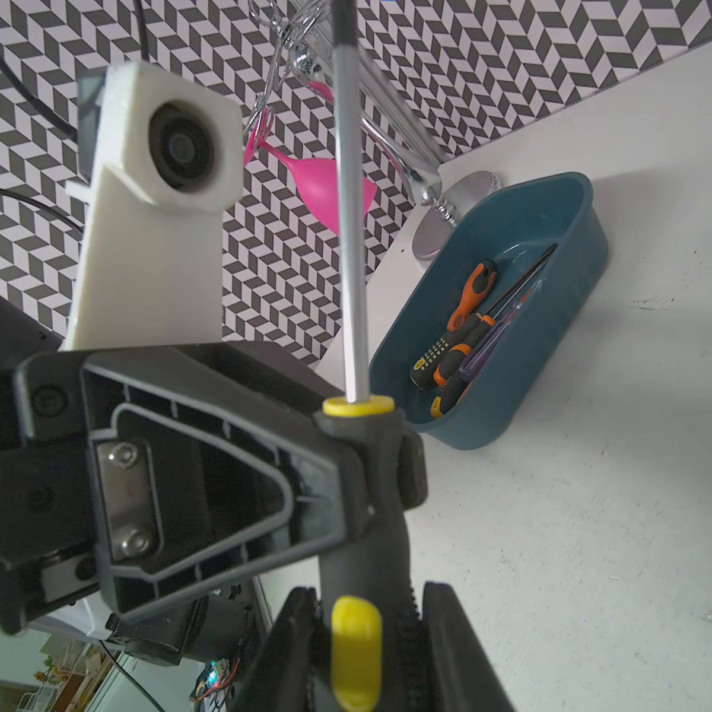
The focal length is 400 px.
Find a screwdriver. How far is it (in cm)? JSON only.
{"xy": [480, 280], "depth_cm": 40.6}
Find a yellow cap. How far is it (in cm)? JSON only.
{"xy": [358, 629], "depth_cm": 7.1}
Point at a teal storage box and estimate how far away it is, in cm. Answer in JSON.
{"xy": [536, 213], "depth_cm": 38.8}
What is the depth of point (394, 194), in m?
0.70
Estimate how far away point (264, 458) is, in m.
0.08
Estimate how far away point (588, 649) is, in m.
0.21
